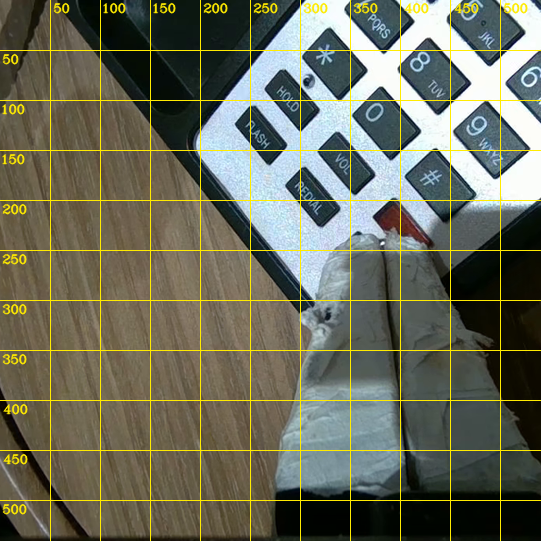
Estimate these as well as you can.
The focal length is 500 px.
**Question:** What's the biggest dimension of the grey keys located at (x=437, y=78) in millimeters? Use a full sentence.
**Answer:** Measured end to end, the grey keys located at (x=437, y=78) is approximately 15mm.

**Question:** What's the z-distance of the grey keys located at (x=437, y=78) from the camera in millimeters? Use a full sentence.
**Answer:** Along the camera's viewing axis, the grey keys located at (x=437, y=78) is 118mm out.

